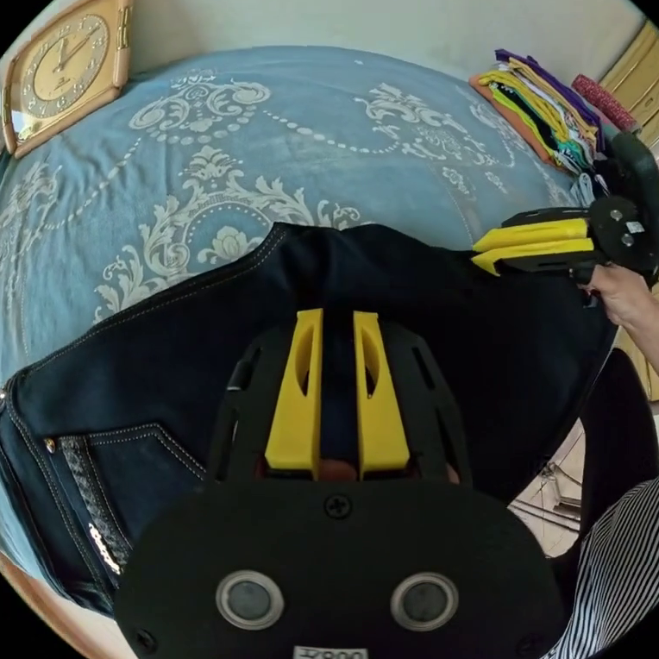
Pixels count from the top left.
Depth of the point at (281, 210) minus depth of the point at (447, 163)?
-87 mm
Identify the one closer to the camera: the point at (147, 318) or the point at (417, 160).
The point at (147, 318)
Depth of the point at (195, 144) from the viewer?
273 mm
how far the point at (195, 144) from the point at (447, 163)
432 mm
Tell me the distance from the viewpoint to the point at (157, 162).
255 mm
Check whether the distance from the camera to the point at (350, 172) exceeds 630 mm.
No
